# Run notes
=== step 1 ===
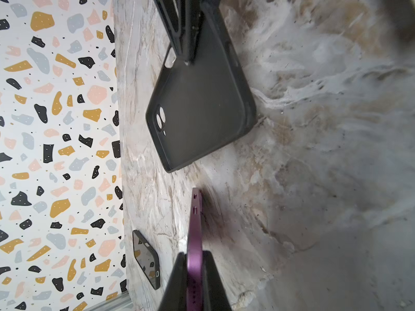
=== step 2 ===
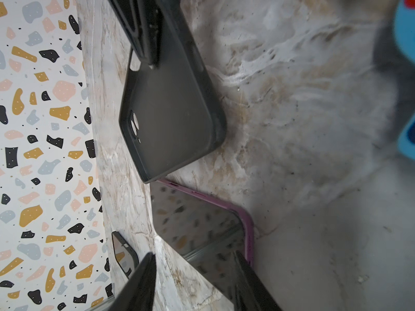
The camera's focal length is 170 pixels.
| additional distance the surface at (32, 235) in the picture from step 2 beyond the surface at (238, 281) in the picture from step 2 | 0.38 m |
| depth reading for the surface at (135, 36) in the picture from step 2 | 0.09 m |
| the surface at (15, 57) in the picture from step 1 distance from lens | 0.43 m |
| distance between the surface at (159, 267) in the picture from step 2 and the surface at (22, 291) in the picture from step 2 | 0.54 m |
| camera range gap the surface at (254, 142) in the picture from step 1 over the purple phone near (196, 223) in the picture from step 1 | 0.05 m |
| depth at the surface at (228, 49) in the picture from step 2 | 0.13 m |
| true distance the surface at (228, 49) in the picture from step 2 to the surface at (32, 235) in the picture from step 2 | 0.68 m |
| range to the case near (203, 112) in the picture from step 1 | 0.12 m |
